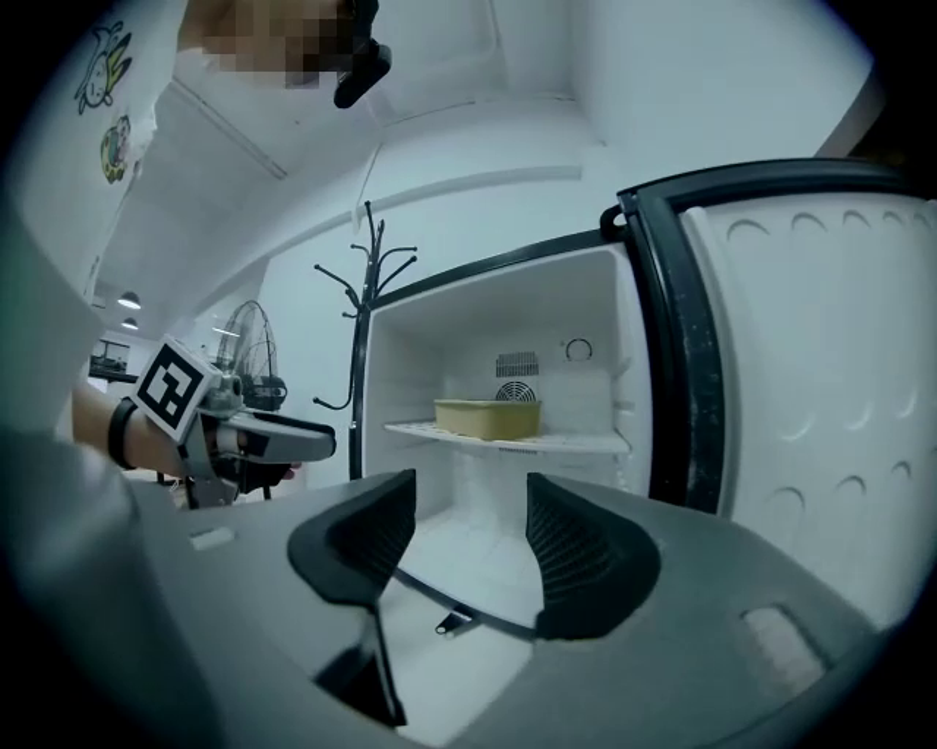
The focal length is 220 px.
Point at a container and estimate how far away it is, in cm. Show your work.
Location: (488, 419)
Edge pixels: (487, 401), (487, 439)
Size in the image = 439 - 401 = 38 px
True size ≈ 4.6 cm
Depth = focal length · true size / size in the image = 220 · 4.6 / 38 = 26.6 cm
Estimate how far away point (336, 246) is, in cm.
107.3
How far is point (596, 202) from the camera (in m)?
0.719
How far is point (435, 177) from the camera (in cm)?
89.8
